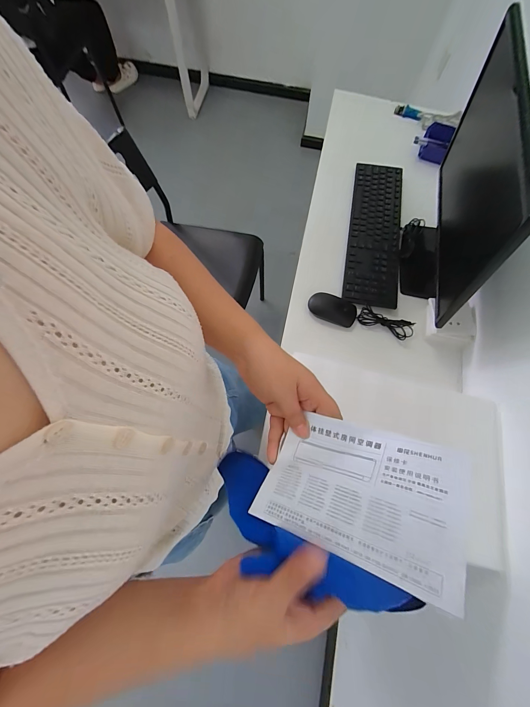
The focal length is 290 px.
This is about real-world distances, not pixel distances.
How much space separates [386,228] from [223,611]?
78.5 centimetres

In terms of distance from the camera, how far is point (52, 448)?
14.5 cm

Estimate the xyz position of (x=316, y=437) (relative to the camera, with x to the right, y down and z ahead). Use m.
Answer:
(0.055, 0.089, 0.306)

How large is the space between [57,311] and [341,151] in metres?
0.891

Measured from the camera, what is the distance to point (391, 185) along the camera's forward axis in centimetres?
75.9

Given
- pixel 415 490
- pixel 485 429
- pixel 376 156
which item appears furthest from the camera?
pixel 376 156

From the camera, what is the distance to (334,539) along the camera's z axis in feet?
0.744

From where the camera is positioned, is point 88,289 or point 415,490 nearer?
point 88,289

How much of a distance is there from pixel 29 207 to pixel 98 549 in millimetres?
190

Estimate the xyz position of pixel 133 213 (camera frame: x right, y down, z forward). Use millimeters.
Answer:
(-111, -119, 243)

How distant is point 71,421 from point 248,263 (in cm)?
110.0

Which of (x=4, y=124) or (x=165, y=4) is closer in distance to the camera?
(x=4, y=124)

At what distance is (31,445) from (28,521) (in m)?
0.037

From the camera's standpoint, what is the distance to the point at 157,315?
0.207m

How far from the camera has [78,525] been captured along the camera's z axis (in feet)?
0.522

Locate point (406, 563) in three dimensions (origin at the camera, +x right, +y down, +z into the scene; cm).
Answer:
(9.9, 14.7, 20.1)

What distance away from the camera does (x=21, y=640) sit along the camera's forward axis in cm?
15.4

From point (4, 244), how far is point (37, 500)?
0.122 meters

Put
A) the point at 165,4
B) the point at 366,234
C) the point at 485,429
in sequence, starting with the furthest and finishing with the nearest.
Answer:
1. the point at 165,4
2. the point at 366,234
3. the point at 485,429

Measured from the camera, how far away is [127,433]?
0.590 ft

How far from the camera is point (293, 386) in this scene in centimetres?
29.9

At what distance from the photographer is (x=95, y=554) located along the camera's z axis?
16.7cm

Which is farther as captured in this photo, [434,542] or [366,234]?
[366,234]
